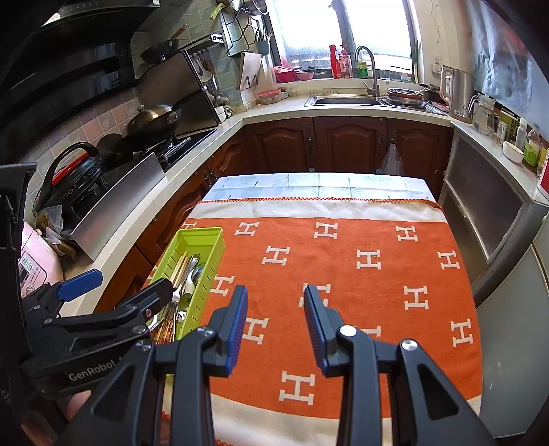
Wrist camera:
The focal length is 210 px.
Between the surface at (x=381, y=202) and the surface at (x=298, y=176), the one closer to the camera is the surface at (x=381, y=202).
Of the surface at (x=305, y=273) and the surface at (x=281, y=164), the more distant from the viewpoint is the surface at (x=281, y=164).
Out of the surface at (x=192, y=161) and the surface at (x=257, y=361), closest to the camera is the surface at (x=257, y=361).
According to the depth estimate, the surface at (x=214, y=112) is 85 cm from the camera.
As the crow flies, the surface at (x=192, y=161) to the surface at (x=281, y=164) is 58 cm.
